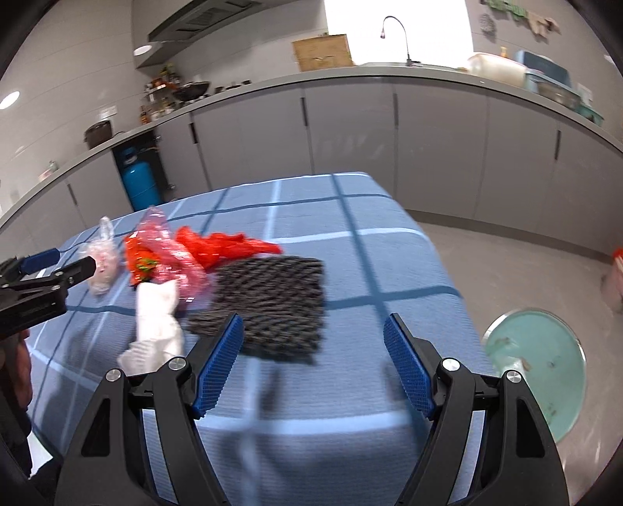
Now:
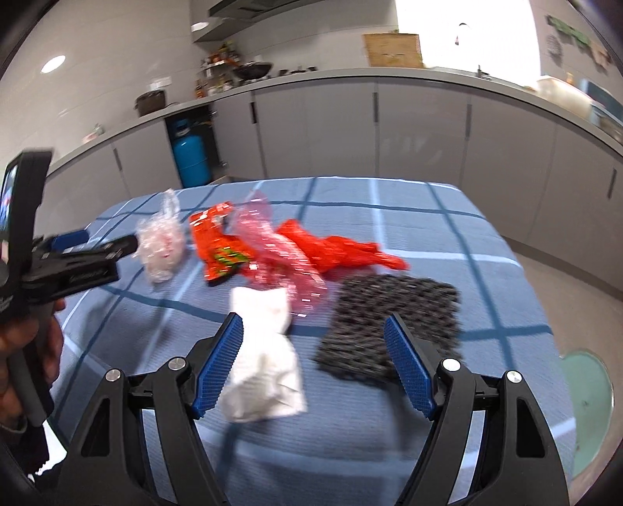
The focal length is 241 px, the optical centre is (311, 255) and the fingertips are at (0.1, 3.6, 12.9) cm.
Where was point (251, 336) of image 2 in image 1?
[148, 320]
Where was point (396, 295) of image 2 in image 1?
[260, 273]
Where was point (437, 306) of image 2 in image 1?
[299, 278]
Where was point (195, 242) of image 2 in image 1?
[127, 259]
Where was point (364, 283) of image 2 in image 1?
[234, 268]
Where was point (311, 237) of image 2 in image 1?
[197, 237]
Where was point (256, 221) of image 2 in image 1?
[156, 231]
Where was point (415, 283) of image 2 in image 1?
[279, 262]
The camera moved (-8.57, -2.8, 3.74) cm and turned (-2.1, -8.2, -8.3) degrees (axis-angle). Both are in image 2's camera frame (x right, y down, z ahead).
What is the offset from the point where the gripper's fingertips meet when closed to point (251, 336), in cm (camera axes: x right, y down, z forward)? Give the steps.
In image 1: (148, 320)
Lens distortion: too large to triangulate
Estimated depth ≈ 15.5 cm
Right of the camera ≈ -4.2 cm
Down from the camera ≈ 5.6 cm
From the fingertips = (right, down, depth) - fingertips = (-4.2, 5.6, 15.5) - (0.1, 3.6, 12.9) = (-4.3, 2.0, 2.6) cm
Between the fingers? no
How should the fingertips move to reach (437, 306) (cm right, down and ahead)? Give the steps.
In image 1: (299, 278)
Lens distortion: too large to triangulate
Estimated depth ≈ 17.4 cm
Right of the camera ≈ 10.2 cm
Down from the camera ≈ 4.1 cm
From the fingertips = (right, down, depth) - fingertips = (10.2, 4.1, 17.4) - (0.1, 3.6, 12.9) = (10.1, 0.5, 4.5) cm
Between the fingers? no
